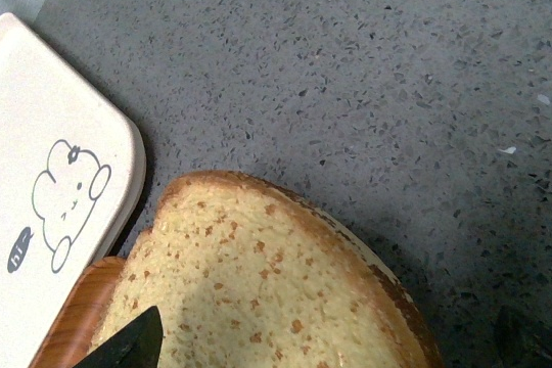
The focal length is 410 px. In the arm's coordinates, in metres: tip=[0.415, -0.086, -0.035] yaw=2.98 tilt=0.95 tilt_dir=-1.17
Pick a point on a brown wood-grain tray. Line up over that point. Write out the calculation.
Brown wood-grain tray: at (65, 345)
Where the gripper would land: (320, 317)
Gap right in the image: about -0.149 m
Gap up in the image: about -0.013 m
Image right, in the arm's axes = (cos(yaw), sin(yaw)) = (cos(2.98), sin(2.98)) = (-0.987, 0.161)
Image up, in the arm's axes = (-sin(yaw), cos(yaw)) = (-0.161, -0.987)
Move = gap right * image right + gap up * image up = -0.149 * (-0.987, 0.161) + (-0.013) * (-0.161, -0.987) = (0.149, -0.011) m
New position = tip + move = (0.415, -0.086) + (0.149, -0.011) = (0.564, -0.097) m
Length of the move = sqrt(0.149^2 + (-0.011)^2) = 0.149 m
Lined up before the move (within 0.02 m)? 0.149 >= 0.02, so no
